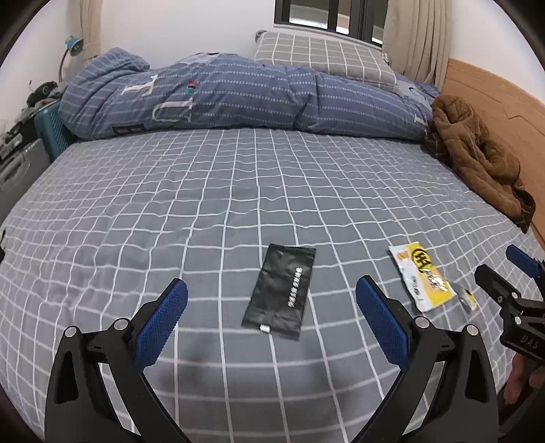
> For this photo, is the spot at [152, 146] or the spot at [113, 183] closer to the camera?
The spot at [113, 183].
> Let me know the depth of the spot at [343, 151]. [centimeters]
56.8cm.
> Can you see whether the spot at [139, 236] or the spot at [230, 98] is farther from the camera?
The spot at [230, 98].
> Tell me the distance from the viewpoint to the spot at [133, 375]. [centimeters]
4.0cm.
